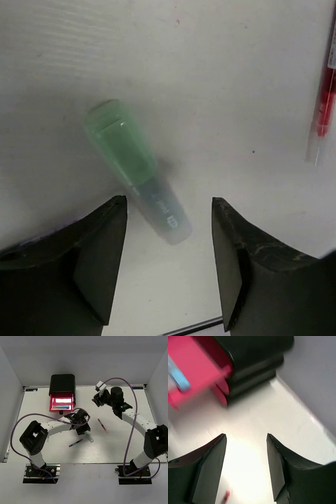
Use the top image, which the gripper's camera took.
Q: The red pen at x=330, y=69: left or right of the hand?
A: Right
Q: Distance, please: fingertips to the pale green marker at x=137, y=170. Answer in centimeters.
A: 2.6 centimeters
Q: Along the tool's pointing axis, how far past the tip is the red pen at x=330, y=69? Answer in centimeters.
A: 9.7 centimeters
